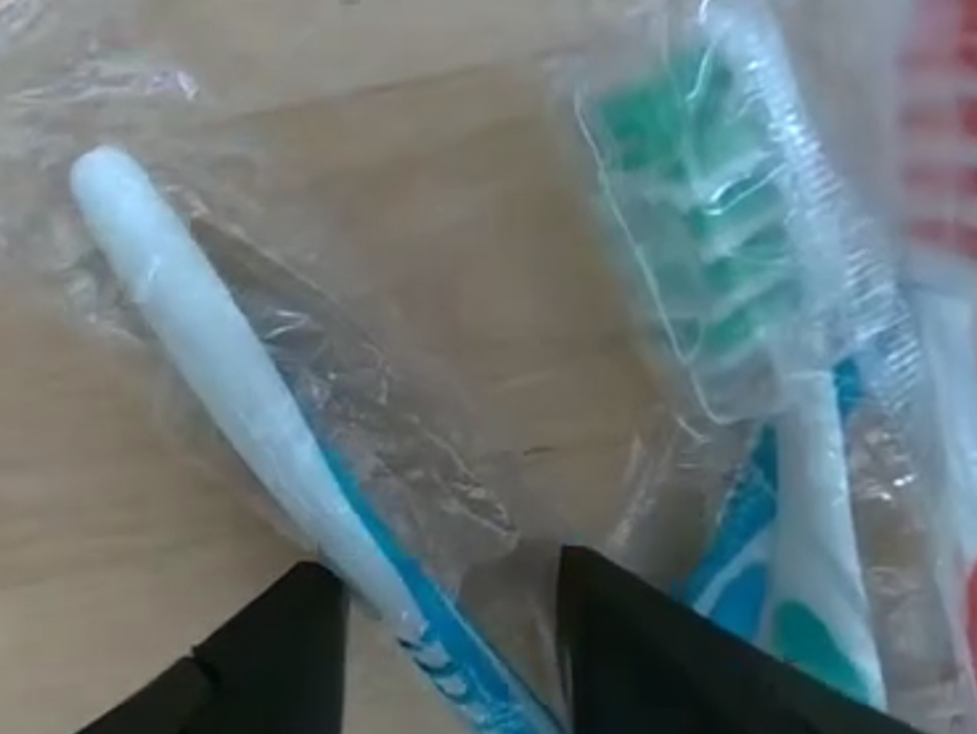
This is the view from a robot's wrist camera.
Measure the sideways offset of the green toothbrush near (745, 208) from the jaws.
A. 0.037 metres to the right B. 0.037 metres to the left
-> A
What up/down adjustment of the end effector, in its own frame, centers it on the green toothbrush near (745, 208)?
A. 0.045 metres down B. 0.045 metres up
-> B
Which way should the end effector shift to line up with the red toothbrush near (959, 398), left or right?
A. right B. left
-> A
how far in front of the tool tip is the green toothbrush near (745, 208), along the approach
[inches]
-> 0.5 inches.
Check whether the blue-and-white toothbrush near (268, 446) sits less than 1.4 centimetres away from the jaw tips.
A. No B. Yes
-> A
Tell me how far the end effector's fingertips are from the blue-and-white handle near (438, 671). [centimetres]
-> 1.2 centimetres.
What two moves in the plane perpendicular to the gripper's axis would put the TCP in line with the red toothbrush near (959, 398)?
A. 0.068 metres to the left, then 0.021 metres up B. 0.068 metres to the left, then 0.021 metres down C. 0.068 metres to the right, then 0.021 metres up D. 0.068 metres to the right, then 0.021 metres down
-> C
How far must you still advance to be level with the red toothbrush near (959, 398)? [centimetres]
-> 1.0 centimetres.
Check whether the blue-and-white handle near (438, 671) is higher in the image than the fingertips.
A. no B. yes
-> A
